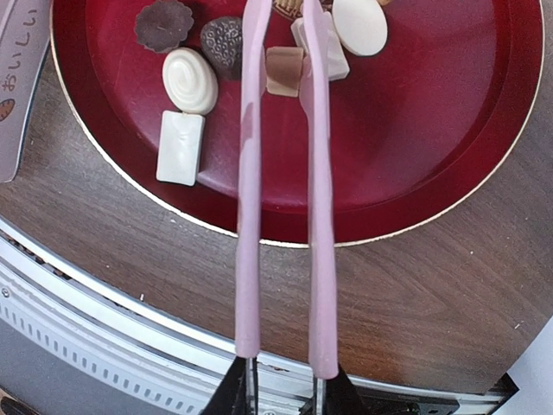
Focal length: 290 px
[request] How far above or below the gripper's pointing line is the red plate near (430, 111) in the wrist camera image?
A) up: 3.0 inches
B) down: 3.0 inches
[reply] A) up: 3.0 inches
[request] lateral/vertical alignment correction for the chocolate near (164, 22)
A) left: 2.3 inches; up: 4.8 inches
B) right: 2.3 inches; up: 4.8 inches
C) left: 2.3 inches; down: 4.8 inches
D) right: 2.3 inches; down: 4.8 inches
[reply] A) left: 2.3 inches; up: 4.8 inches
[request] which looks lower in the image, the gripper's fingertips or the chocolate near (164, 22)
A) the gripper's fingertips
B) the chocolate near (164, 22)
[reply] A) the gripper's fingertips
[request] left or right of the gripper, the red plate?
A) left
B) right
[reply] B) right
